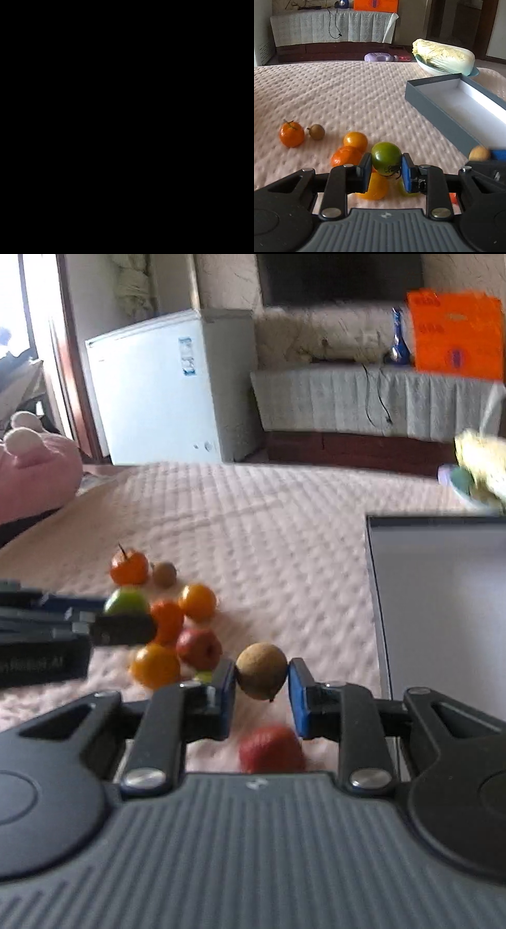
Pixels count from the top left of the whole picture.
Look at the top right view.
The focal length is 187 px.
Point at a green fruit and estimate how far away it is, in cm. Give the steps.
Location: (386, 162)
Edge pixels: (386, 141), (386, 176)
Apparent size = 176 − 141 = 35 px
True size ≈ 2.9 cm
Depth = focal length × true size / apparent size = 187 × 2.9 / 35 = 15.5 cm
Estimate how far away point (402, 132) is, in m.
0.306
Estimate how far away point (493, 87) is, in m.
0.509
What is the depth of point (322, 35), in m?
1.561
